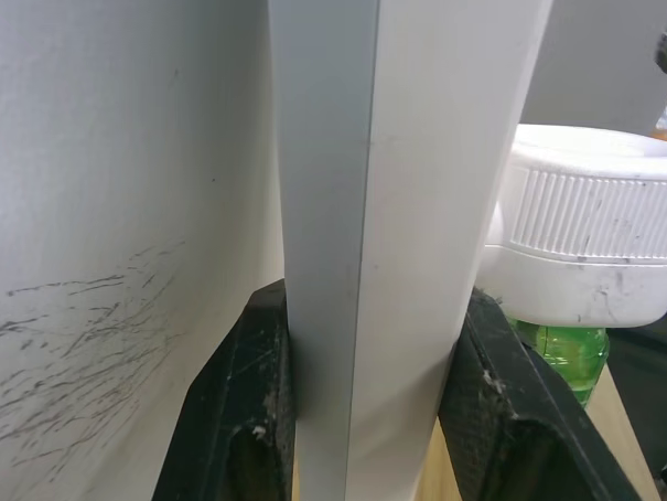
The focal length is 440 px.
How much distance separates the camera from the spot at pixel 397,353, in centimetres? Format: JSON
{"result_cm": 6.8}

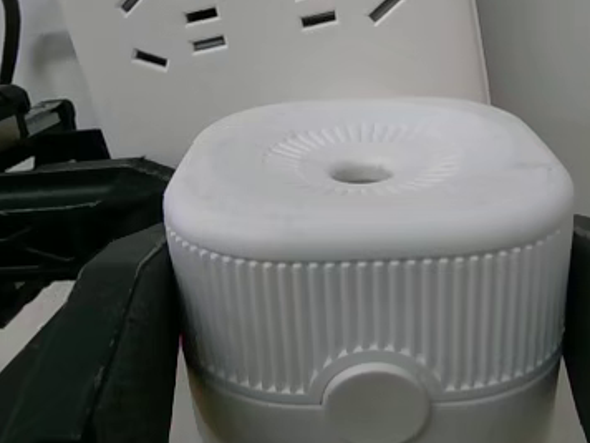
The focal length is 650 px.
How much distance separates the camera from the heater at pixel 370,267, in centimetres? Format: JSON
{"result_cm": 7.6}

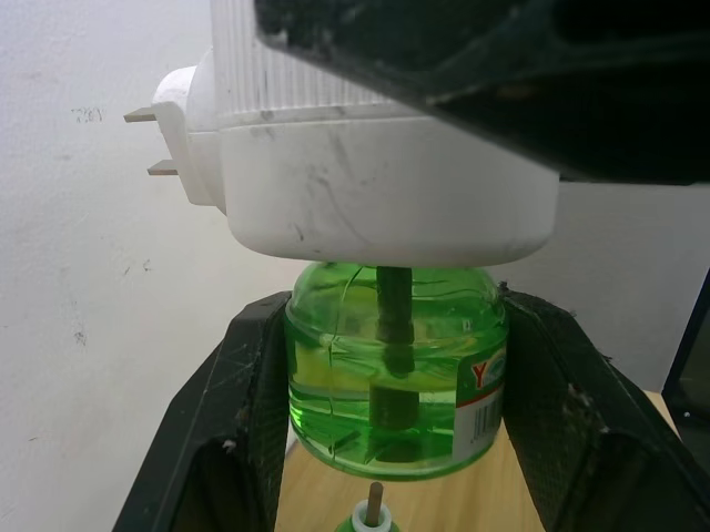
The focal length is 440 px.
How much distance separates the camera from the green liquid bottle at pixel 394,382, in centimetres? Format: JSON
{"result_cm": 7.1}

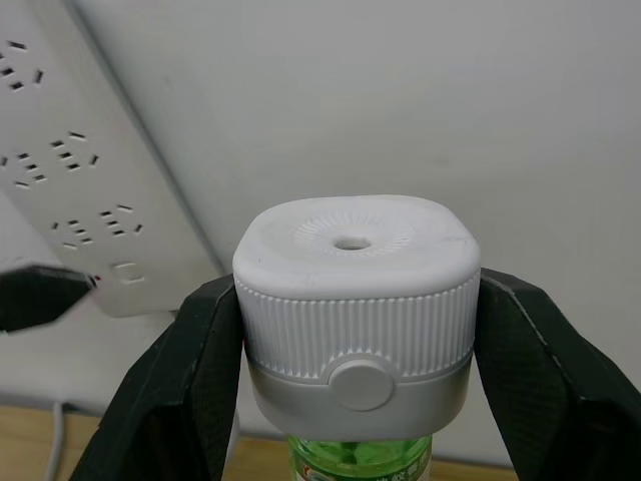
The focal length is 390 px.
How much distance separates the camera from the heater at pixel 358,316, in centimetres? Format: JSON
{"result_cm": 7.4}

